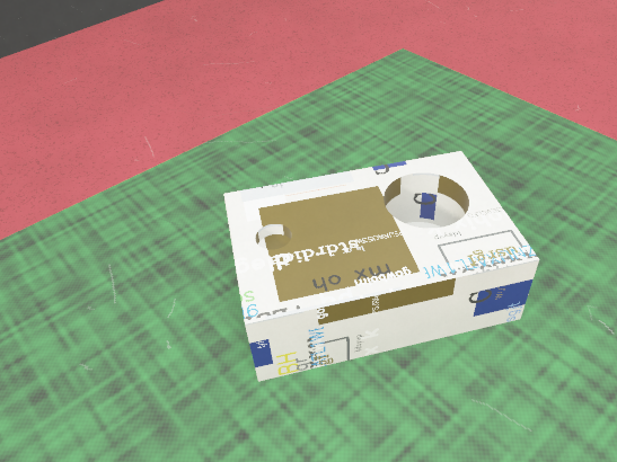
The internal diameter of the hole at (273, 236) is 0.015 m.
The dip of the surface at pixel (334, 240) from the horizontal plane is 0°.
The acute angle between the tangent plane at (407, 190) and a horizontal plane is 90°.
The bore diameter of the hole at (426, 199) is 0.038 m.
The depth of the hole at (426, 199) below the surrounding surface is 0.032 m.
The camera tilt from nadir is 46°.
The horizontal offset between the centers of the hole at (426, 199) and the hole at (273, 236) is 0.071 m.
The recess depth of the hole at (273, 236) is 0.006 m.
